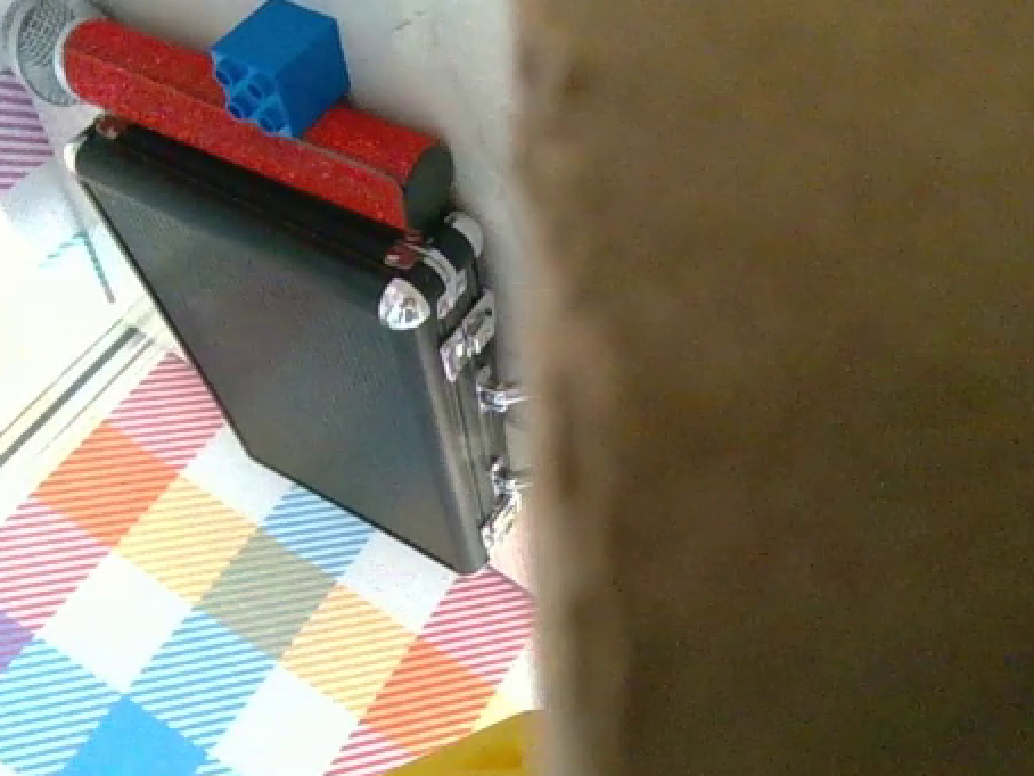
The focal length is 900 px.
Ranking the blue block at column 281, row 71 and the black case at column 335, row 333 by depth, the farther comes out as the black case.
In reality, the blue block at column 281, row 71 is 0.05 m wide.
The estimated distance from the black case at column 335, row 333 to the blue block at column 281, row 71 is 0.12 m.
